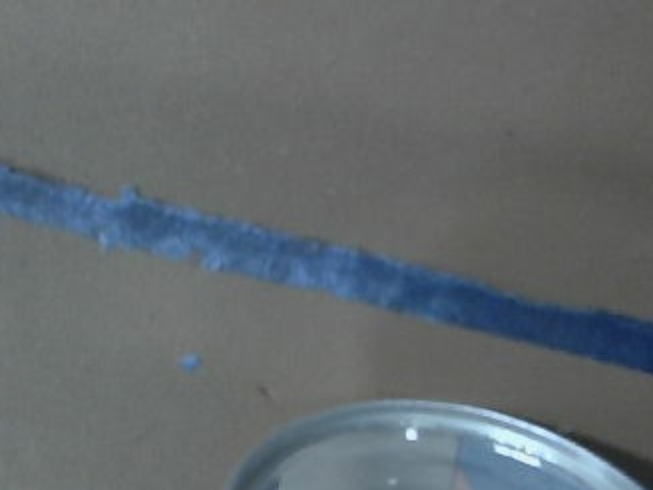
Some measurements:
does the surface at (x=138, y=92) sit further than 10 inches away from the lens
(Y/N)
N
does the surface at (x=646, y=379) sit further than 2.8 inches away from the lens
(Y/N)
Y
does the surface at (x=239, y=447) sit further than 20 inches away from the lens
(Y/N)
N
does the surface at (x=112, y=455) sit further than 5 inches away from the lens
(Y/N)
Y
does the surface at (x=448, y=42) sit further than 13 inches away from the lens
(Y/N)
N
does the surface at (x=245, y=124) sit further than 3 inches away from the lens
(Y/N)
Y
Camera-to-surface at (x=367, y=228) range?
Close to 6.4 inches.
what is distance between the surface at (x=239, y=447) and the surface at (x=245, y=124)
The distance is about 2.6 inches.
